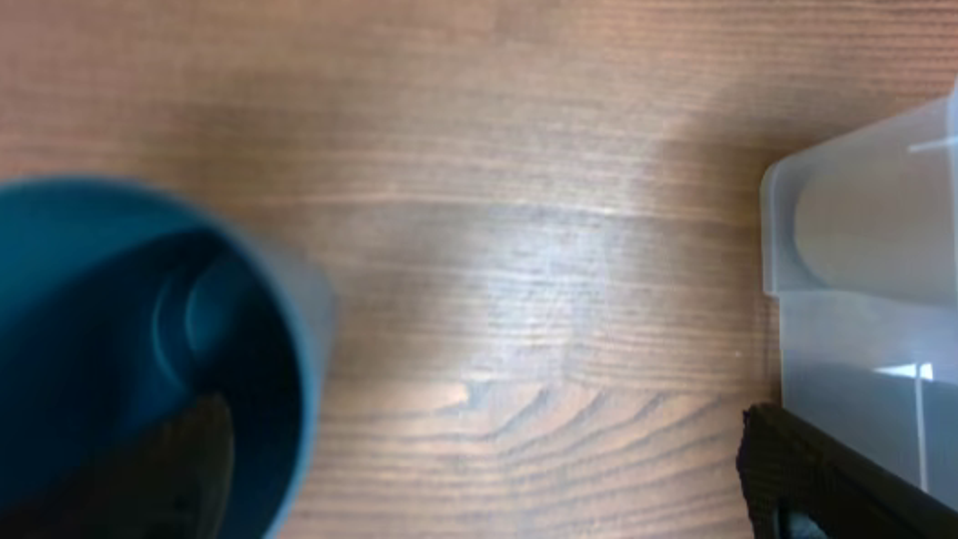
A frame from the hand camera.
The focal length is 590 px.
Best lateral move for the gripper to line up with the container @ (918, 208): right.
Direction to move the gripper sideways, away from the dark blue cup @ (110, 335): right.
Looking at the image, the dark blue cup @ (110, 335) is positioned relative to the container @ (918, 208) in this vertical direction: down.
